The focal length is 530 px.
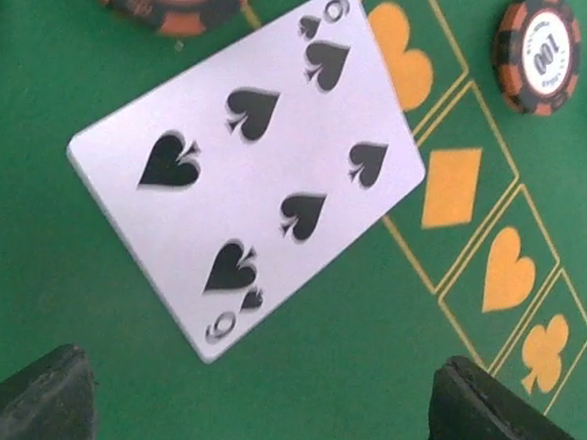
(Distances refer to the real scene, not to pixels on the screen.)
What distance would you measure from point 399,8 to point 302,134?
4.9 cm

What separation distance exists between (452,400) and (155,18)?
0.088 meters

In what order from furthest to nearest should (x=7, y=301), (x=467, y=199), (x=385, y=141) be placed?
(x=467, y=199)
(x=385, y=141)
(x=7, y=301)

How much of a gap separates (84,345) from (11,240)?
0.028 m

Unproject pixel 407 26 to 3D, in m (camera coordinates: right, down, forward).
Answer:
(0.033, -0.056, 0.152)

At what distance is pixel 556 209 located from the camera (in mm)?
206

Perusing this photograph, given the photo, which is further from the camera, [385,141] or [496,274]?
[496,274]

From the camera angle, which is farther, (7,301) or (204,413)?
(204,413)

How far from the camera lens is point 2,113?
97 millimetres

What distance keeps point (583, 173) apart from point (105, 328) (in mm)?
189

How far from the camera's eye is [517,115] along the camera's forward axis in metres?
0.185

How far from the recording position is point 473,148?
0.574 feet

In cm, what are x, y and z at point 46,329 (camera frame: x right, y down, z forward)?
(-5.1, 2.3, 10.7)

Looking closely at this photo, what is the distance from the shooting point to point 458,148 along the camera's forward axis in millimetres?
171

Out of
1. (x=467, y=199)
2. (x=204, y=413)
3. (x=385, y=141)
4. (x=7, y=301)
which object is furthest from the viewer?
(x=467, y=199)

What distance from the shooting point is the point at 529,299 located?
0.204 meters

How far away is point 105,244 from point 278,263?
4.5cm

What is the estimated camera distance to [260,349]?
0.454 ft

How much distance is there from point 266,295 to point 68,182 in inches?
2.23

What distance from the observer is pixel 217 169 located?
12.4 centimetres

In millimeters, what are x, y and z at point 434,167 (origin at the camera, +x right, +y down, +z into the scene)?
(43, -16, 165)

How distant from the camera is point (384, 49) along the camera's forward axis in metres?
0.148
